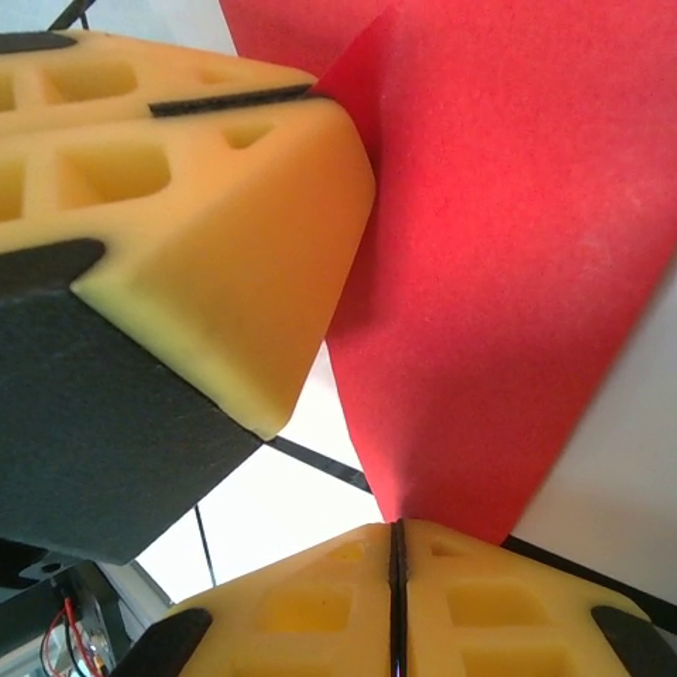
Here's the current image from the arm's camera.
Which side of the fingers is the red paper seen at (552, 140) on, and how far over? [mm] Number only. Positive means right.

+15

